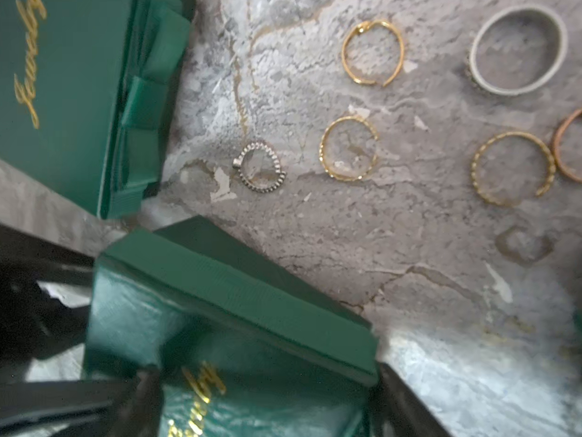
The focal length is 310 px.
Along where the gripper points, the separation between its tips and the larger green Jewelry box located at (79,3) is 0.054 m.
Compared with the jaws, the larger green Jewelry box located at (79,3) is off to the left.
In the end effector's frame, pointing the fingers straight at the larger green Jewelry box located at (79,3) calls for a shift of 0.062 m left and 0.097 m up.
